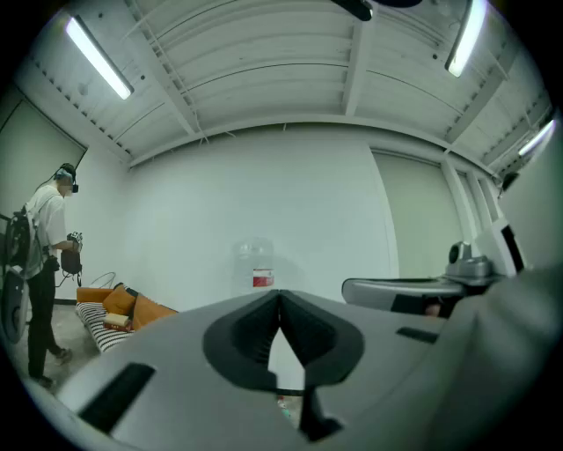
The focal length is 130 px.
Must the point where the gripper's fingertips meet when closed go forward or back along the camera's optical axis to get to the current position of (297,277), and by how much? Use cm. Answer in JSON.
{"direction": "forward", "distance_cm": 83.1}

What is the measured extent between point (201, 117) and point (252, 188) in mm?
1304

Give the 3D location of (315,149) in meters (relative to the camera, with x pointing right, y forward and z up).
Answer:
(0.363, 1.278, 0.815)

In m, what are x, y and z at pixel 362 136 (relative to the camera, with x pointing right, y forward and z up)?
(0.994, 1.288, 1.082)

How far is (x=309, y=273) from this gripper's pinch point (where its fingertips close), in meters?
0.907

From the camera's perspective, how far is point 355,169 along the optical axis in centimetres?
115.8

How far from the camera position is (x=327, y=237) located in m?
1.002

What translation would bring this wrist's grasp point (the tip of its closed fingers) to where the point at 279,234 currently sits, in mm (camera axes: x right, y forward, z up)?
(-24, 947, -20)

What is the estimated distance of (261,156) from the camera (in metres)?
1.328

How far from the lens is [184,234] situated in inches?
46.15

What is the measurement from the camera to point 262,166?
1.282 meters

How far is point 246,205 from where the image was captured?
1.173 metres

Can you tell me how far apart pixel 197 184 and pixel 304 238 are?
1.316m

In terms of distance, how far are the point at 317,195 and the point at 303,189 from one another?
0.449 ft

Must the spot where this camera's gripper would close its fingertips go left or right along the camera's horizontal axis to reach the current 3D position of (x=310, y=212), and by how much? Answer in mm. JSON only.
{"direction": "right", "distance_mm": 238}

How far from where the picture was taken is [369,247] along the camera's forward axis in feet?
3.077

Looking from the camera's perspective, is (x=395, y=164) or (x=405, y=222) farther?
(x=395, y=164)

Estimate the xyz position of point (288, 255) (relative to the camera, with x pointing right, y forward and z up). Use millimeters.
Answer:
(59, 999, -233)

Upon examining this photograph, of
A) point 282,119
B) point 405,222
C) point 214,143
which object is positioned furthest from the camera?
point 214,143

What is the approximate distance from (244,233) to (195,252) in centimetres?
52.4

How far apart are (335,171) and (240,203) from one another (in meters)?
0.953

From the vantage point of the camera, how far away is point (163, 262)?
1109 millimetres

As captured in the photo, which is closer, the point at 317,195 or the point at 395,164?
the point at 317,195

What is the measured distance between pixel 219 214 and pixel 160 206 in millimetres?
967

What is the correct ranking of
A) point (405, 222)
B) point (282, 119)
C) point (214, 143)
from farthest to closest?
point (214, 143), point (282, 119), point (405, 222)

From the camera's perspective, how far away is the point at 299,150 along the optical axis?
4.249 feet

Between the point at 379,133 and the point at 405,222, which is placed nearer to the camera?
the point at 405,222
